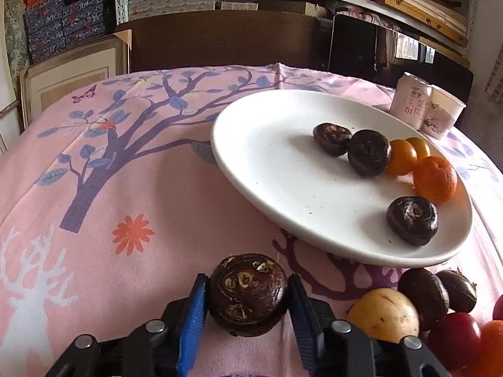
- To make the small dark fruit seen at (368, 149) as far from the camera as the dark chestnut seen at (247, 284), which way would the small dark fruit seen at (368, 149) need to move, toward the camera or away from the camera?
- toward the camera
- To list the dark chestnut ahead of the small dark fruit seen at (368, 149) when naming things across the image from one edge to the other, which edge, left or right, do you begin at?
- left
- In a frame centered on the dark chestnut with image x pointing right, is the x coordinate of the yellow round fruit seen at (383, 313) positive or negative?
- positive
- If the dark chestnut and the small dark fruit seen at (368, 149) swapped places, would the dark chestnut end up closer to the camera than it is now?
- no
